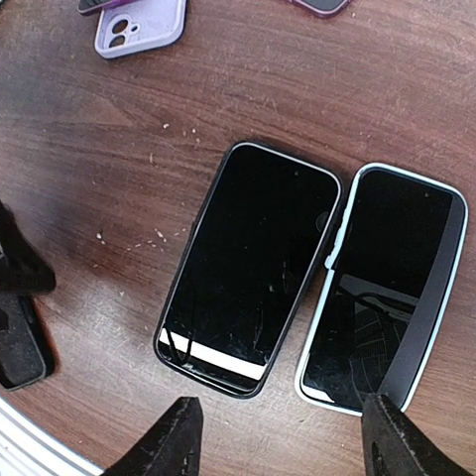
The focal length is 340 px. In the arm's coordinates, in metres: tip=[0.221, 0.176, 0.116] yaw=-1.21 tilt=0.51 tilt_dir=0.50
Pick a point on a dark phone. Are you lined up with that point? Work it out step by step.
Dark phone: at (247, 263)
Spot straight below the gripper: (295, 340)
Error right in the image ≈ -0.026 m
Error up in the image ≈ 0.048 m
Image right, in the arm's axes = (cos(yaw), sin(yaw)) = (cos(-1.21), sin(-1.21)) = (0.353, -0.936)
Image up, in the arm's axes = (-sin(yaw), cos(yaw)) = (0.936, 0.353)
Move = error right * image right + error up * image up = -0.026 * (0.353, -0.936) + 0.048 * (0.936, 0.353) = (0.036, 0.041) m
Target = tip + move = (0.221, 0.176) + (0.036, 0.041) = (0.257, 0.217) m
Length of the move = sqrt(0.036^2 + 0.041^2) = 0.055 m
Lined up (within 0.02 m)? 0.055 >= 0.02, so no
